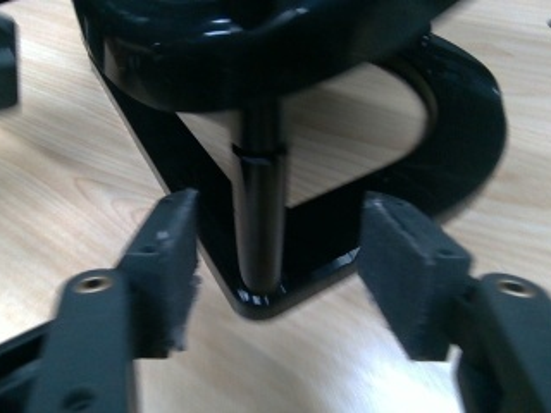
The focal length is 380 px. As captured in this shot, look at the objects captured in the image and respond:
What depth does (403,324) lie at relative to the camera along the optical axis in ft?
0.267

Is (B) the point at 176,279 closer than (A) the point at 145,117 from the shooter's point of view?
Yes

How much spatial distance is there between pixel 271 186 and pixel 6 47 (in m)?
0.175

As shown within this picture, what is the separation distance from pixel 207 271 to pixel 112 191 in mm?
76

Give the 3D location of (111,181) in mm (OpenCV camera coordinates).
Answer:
(-91, -14, 200)

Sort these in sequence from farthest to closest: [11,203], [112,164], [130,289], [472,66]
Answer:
[472,66], [112,164], [11,203], [130,289]

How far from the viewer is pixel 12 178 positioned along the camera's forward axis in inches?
7.88

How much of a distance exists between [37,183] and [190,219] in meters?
0.158

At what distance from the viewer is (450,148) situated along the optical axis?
0.207 metres

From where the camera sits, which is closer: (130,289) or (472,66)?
(130,289)

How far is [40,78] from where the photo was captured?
283 millimetres

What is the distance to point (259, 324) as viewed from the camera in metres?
0.144

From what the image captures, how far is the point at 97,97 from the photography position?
0.863ft

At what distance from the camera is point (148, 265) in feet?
0.226

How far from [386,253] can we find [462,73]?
0.745 ft

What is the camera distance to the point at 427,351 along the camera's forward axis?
79 millimetres

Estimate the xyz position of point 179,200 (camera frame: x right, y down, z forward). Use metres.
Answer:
(-0.024, -0.001, 0.091)

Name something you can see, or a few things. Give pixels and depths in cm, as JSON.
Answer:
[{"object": "slim round post", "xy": [260, 207], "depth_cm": 8.8}]
